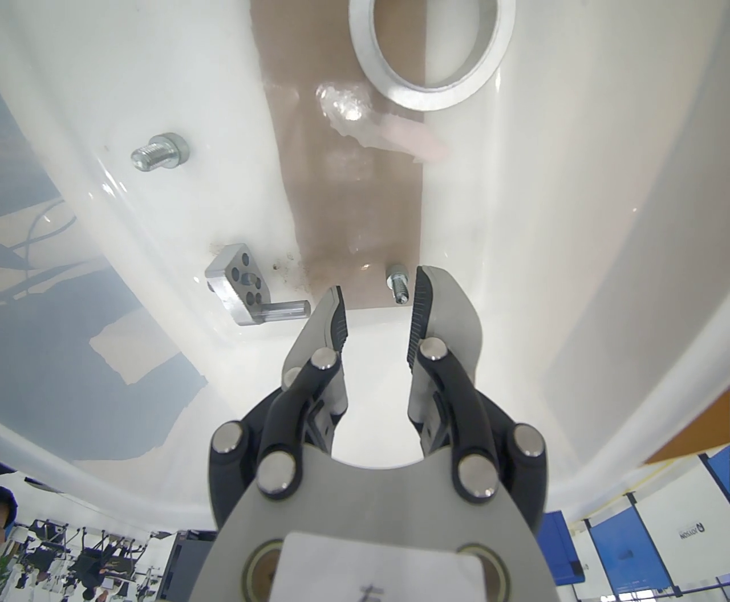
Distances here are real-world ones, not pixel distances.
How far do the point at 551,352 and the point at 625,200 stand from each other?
0.388 feet

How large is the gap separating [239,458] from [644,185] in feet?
0.651

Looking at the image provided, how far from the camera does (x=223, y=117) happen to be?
0.100m

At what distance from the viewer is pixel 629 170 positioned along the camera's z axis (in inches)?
4.79

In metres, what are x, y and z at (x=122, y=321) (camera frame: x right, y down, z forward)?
(-0.157, 0.021, 0.160)

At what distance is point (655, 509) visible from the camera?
2659mm

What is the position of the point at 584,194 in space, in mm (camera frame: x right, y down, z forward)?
(101, -45, 128)

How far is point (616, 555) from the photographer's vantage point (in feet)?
9.006

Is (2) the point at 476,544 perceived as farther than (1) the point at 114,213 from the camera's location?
No

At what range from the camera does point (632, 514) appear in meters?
2.814

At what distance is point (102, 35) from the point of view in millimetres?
80

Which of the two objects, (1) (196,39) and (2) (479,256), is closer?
(1) (196,39)

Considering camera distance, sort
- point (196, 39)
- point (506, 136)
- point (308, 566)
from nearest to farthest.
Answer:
point (308, 566) < point (196, 39) < point (506, 136)

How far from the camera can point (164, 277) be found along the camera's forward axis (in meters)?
0.144

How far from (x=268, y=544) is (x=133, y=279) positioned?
0.157 meters

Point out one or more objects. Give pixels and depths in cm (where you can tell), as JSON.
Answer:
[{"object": "metal ring", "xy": [432, 52]}, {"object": "pin", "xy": [242, 284], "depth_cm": 12.6}, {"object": "clear plastic tray", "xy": [571, 172]}, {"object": "bolt", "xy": [158, 153], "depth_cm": 9.4}, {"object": "brown strip", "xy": [354, 218], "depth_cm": 12.9}, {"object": "small screw", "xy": [397, 284], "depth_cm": 14.1}]

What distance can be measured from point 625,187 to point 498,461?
142 mm

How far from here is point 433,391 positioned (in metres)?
0.081
